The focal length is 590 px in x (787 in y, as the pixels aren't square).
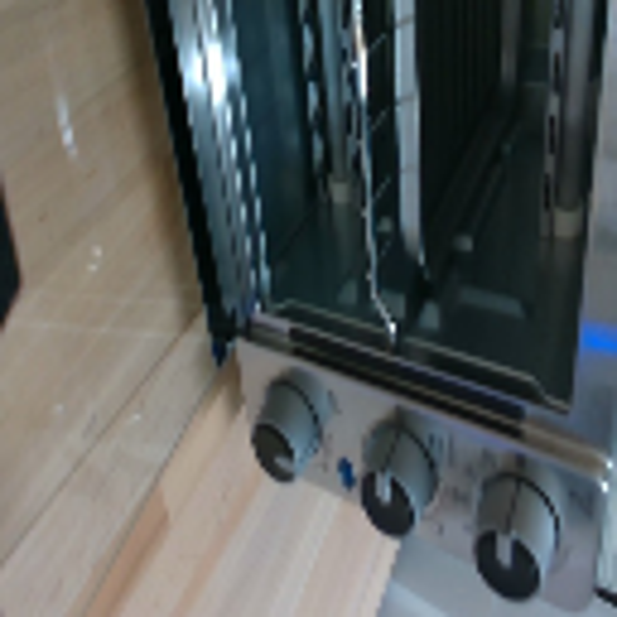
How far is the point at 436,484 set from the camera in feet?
0.98

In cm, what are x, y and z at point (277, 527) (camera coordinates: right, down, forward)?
(-2.5, 12.6, 45.5)

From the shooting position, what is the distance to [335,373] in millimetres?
310

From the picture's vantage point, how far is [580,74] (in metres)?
0.30

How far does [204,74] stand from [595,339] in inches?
7.46

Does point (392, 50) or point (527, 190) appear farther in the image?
point (527, 190)

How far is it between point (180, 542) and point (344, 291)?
14.6 cm

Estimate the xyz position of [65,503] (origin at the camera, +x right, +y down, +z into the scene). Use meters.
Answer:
(-0.110, 0.066, 0.270)

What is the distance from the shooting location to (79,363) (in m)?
0.27

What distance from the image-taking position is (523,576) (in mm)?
261

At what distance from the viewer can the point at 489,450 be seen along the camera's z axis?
10.81 inches

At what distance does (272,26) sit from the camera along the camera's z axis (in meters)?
0.33

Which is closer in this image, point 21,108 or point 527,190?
point 21,108

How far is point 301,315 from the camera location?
1.059 ft

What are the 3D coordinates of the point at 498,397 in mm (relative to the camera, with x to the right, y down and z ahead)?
(85, 31, 270)

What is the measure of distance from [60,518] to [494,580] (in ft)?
0.64

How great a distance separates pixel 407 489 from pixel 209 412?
0.13 meters

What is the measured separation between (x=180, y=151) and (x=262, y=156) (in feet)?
0.20

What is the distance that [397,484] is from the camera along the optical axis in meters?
0.28

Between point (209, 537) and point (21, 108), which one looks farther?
point (209, 537)

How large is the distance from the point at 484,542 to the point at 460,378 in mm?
55
